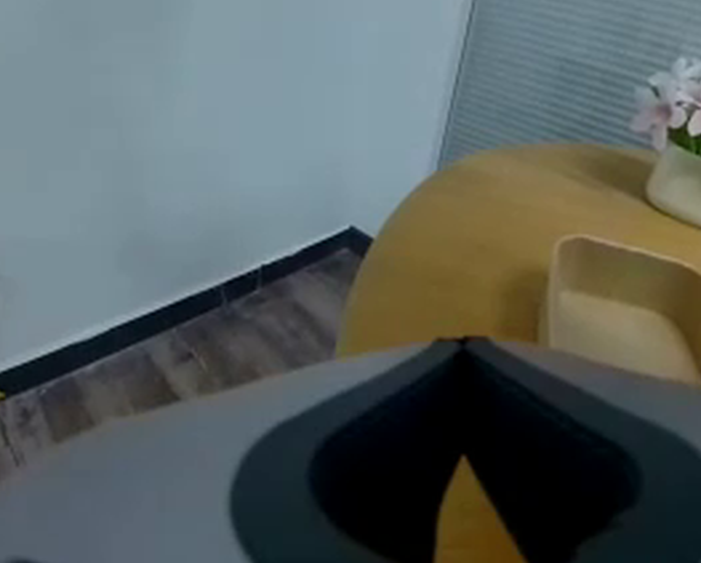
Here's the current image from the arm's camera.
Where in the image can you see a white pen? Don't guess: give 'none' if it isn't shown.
none
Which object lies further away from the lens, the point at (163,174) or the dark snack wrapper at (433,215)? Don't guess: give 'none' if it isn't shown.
none
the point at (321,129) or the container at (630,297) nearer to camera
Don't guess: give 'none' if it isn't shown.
container at (630,297)
